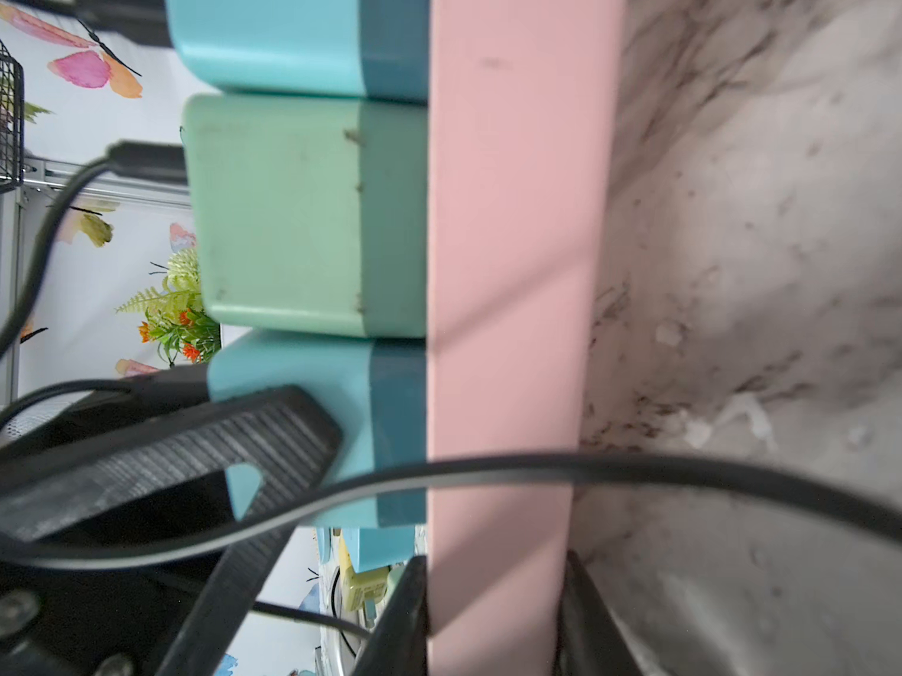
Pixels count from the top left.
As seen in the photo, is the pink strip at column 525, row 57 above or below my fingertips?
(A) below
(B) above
(B)

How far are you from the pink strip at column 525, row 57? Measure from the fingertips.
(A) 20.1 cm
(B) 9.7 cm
(B)

